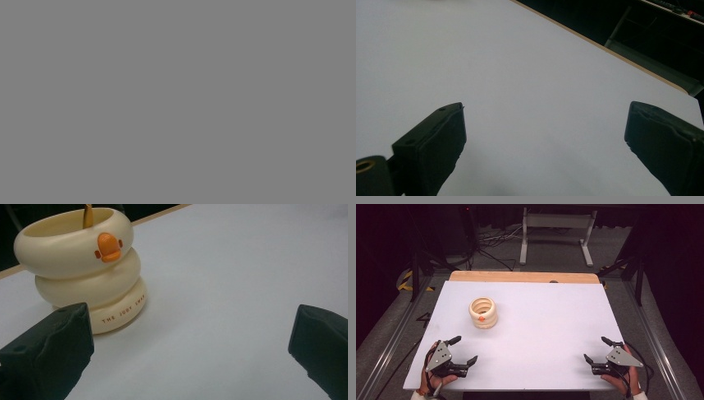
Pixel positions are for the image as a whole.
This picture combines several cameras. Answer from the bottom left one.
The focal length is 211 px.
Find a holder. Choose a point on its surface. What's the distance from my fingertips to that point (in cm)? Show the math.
Where the fingertips would meet: at (195, 333), depth ≈ 11.2 cm
Holder: at (82, 267), depth ≈ 16.7 cm
Forward = object depth - fingertip depth = 16.7 - 11.2 = 5.5 cm
Right of the fingertips ≈ -8.5 cm
Down from the fingertips ≈ -4.9 cm
Total distance = sqrt(forward^2 + right^2 + down^2) = sqrt(5.5^2 + (-8.5)^2 + (-4.9)^2) = 11.2 cm
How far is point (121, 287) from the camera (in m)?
0.193
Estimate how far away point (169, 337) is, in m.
0.205
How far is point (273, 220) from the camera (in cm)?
45.0
